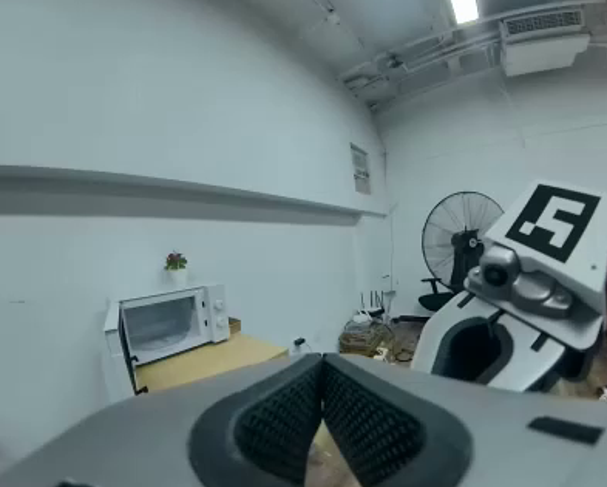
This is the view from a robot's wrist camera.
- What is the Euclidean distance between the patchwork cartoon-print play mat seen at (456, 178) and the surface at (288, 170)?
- Not found.
